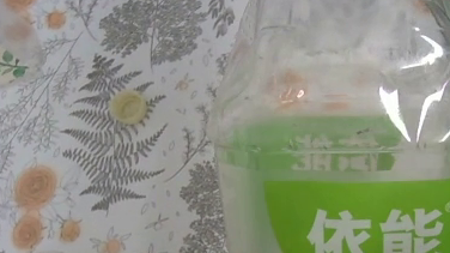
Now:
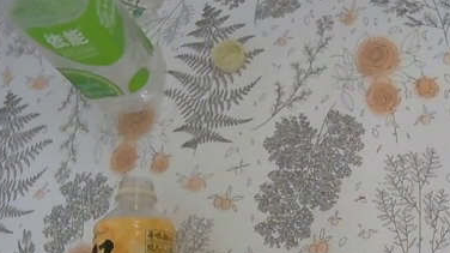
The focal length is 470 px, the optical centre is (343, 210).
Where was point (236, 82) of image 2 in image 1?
[141, 133]
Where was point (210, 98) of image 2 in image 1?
[115, 154]
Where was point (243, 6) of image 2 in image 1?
[136, 53]
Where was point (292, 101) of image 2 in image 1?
[203, 145]
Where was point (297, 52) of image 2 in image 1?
[200, 94]
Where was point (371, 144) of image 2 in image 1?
hidden
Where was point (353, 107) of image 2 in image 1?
hidden
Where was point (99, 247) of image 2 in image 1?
out of view
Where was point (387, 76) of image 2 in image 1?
hidden
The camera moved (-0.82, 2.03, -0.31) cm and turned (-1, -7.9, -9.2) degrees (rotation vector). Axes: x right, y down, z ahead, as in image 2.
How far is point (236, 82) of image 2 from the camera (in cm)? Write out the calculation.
Match in image 1: (141, 133)
Lens distortion: small
Corrected for the turn = (141, 133) rotated by (1, 7.9, 9.2) degrees = (228, 103)
Parallax in y = 103 − 82 = 21 px
Pixels from centre = 103 − 210 = -107 px
Depth = (focal length × move down − pixels from centre × move ahead) / parallax = (470 × 2.03 − (-107) × (-0.31)) / 21 = (954.1 − 33.17) / 21 = 920.93 / 21 = 43.9 cm
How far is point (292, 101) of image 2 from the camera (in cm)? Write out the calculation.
Match in image 1: (203, 145)
Lens distortion: small
Corrected for the turn = (203, 145) rotated by (1, 7.9, 9.2) degrees = (283, 123)
Parallax in y = 123 − 101 = 22 px
Pixels from centre = 123 − 210 = -87 px
Depth = (focal length × move down − pixels from centre × move ahead) / parallax = (470 × 2.03 − (-87) × (-0.31)) / 22 = (954.1 − 26.97) / 22 = 927.13 / 22 = 42.1 cm
